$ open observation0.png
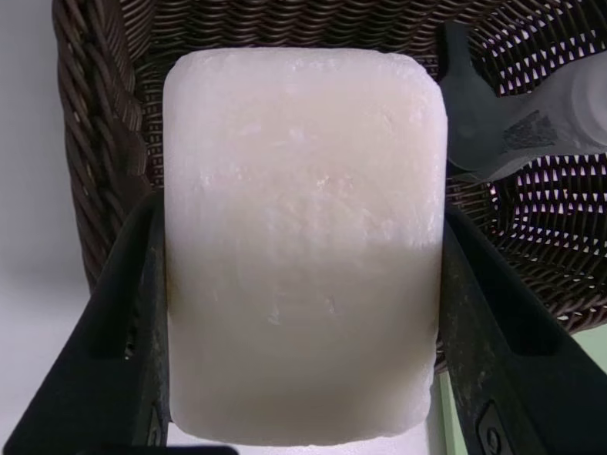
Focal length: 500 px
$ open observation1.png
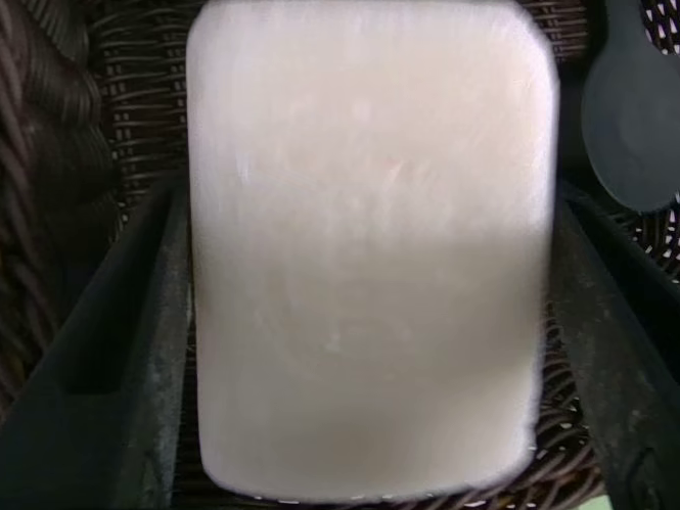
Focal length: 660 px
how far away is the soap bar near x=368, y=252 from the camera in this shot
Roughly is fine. 141 mm
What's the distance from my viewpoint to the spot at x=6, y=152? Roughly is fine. 120 mm
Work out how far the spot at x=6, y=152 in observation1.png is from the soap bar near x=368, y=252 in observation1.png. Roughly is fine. 74 mm
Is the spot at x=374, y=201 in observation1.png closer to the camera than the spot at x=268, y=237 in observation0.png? no
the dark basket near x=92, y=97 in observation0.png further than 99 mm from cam yes
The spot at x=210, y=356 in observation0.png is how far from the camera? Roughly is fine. 112 mm
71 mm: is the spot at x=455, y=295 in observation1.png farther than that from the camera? yes
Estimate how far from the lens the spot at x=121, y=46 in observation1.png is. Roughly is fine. 215 mm
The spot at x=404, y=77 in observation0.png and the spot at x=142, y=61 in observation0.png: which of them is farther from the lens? the spot at x=142, y=61 in observation0.png
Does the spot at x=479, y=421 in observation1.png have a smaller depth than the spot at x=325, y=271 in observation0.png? no
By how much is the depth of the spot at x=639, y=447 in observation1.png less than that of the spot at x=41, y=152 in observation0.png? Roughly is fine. 125 mm
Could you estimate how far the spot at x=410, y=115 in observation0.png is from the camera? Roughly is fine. 111 mm
